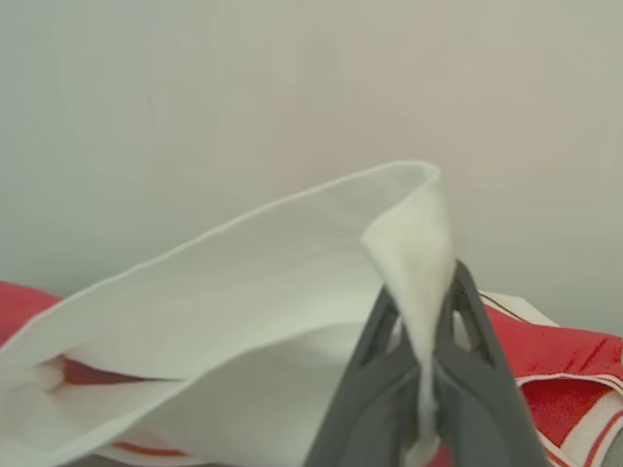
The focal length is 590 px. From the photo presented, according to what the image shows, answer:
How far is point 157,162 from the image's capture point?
0.665 meters

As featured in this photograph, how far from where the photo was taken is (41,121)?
73.0 cm

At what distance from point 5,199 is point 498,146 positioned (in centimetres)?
62.5

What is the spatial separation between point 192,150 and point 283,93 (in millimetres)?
130

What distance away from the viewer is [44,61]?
27.24 inches

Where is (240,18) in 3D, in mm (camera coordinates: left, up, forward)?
(59, 190, 552)

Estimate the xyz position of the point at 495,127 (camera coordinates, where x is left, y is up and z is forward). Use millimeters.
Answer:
(-150, 89, 466)

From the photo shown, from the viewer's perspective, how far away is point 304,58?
53.4cm

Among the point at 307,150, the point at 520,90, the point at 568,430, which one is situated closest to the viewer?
the point at 568,430

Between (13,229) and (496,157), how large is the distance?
2.078 ft

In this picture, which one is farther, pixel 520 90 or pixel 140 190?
pixel 140 190

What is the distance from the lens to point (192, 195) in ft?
2.162

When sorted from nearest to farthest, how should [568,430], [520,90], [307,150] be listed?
[568,430], [520,90], [307,150]

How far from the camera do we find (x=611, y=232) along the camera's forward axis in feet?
1.456

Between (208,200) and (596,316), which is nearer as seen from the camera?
(596,316)

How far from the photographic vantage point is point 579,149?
0.435 meters

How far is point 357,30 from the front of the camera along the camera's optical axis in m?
0.498

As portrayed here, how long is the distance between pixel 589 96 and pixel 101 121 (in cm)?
50.1

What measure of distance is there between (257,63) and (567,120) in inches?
11.15

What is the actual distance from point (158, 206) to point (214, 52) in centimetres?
19.1

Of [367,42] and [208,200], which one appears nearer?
[367,42]

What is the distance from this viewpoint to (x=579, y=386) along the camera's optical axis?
0.317m

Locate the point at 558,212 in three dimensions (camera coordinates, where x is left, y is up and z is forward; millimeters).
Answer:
(-205, 20, 462)
